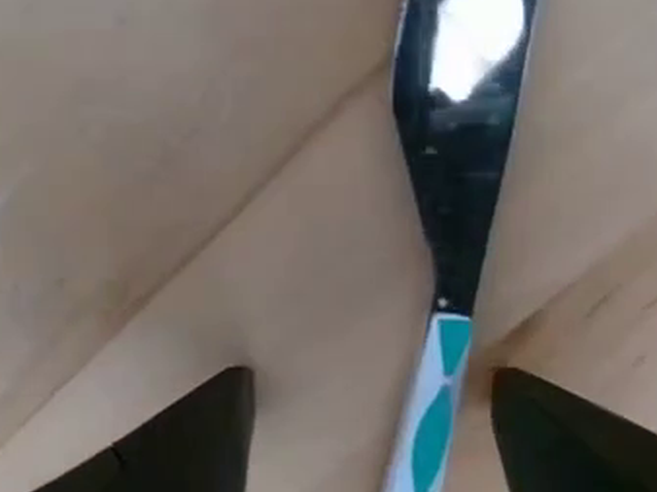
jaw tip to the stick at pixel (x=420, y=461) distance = 13 mm
